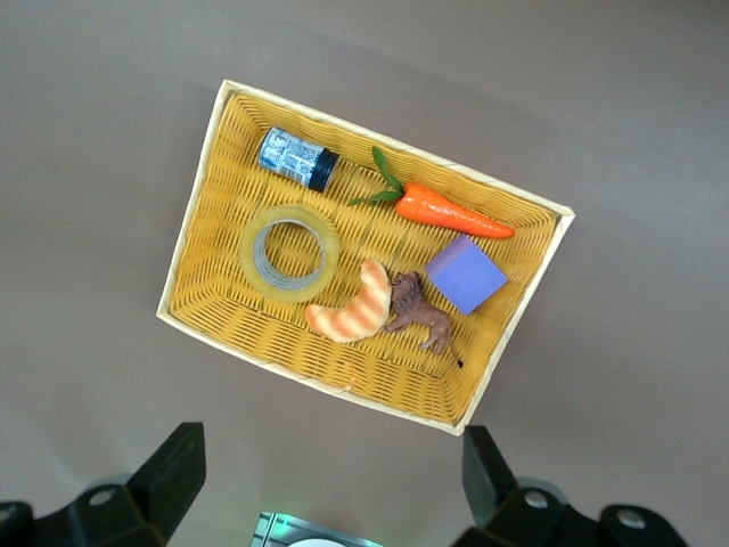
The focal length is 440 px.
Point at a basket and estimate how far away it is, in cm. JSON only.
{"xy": [381, 373], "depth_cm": 54.9}
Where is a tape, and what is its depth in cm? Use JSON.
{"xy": [277, 285], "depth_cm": 51.0}
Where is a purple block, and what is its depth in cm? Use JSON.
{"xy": [464, 274], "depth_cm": 47.6}
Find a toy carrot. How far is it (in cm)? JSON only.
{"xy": [422, 204], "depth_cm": 48.9}
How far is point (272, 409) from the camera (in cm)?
60.1
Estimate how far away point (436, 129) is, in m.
0.51
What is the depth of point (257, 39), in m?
0.49
